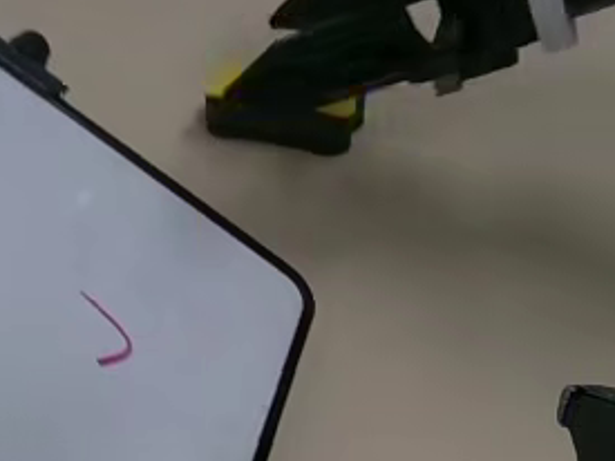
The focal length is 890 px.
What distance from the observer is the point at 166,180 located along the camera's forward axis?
28.4 centimetres

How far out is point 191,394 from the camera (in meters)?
0.233

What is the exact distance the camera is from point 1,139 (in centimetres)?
25.1

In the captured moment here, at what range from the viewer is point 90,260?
0.795 ft

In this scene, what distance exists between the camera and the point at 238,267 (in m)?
0.277

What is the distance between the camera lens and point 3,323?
21.2 cm

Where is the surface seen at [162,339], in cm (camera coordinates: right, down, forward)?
(-4.0, 3.0, 24.0)

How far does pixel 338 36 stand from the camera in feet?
1.159

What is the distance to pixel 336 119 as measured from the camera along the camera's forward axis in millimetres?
397

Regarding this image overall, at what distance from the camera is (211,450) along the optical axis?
22.5 centimetres
